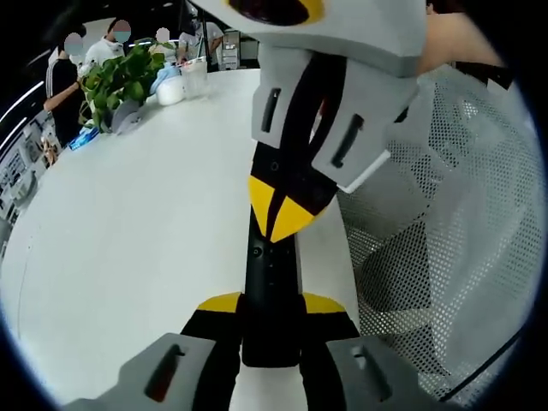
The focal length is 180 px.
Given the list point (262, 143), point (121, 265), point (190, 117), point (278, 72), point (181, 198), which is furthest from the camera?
point (190, 117)

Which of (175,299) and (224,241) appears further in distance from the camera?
(224,241)

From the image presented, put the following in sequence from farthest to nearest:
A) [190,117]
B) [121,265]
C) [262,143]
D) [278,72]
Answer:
[190,117] → [121,265] → [262,143] → [278,72]

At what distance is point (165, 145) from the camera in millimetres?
266

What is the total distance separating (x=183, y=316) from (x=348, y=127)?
160mm

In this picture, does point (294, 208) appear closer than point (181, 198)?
Yes

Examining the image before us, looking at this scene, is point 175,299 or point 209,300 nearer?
point 209,300

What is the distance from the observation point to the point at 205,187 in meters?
0.197

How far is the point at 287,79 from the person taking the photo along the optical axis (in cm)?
7.3

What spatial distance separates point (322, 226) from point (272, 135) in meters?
0.105

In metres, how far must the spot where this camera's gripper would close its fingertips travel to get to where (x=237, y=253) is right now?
0.040

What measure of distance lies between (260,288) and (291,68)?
126 mm

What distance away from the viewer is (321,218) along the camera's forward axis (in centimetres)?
17.5

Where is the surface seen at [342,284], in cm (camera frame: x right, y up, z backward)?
(5.7, -5.9, -13.2)

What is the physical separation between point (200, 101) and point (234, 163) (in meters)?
0.388

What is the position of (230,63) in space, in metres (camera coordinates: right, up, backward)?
(-1.429, 5.063, -4.520)

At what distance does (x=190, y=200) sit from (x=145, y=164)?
5.50 inches

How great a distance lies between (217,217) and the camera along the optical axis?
17.2cm

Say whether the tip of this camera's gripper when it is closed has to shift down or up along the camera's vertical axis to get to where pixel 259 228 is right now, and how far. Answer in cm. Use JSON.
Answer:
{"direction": "up", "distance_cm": 3.9}

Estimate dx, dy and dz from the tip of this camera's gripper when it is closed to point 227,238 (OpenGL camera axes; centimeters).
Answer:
(-3.8, 2.7, -3.3)

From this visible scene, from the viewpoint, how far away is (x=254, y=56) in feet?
15.560

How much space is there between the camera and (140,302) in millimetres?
109

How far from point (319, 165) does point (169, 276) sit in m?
0.142

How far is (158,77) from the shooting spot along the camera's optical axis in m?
0.361

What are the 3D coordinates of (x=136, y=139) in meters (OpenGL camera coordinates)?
(-0.304, 0.161, -0.296)

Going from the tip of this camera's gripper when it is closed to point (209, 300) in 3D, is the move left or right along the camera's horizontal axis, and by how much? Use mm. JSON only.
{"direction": "left", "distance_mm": 34}

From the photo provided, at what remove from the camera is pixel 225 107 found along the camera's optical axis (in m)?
0.389
